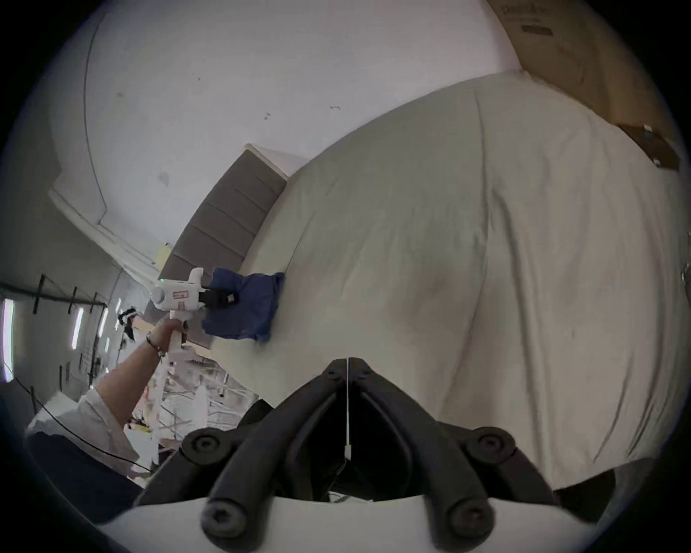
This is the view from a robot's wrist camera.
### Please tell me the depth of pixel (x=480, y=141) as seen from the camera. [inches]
12.3

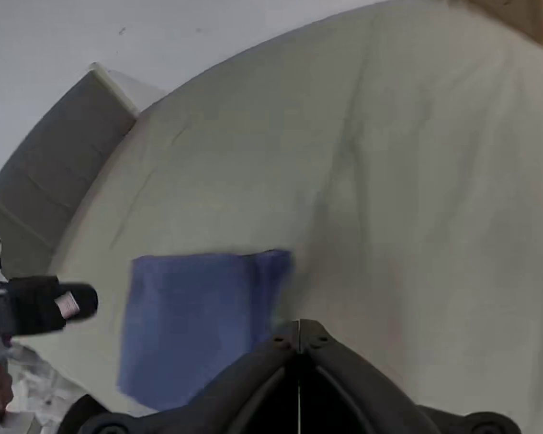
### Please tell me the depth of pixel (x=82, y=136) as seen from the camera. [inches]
38.1

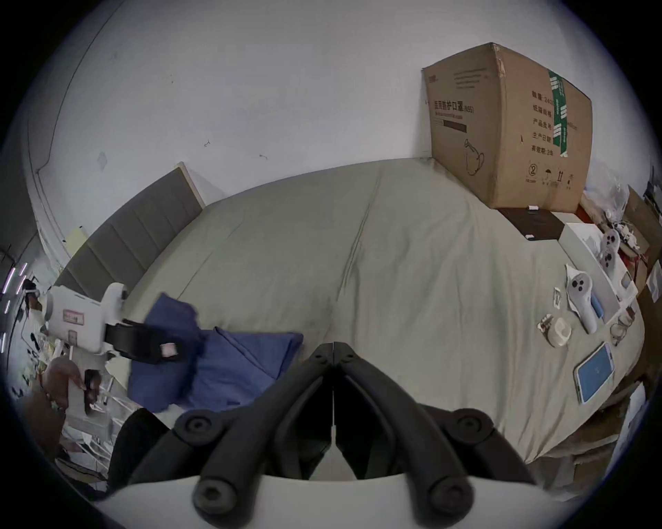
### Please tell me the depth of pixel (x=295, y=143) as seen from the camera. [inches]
35.9

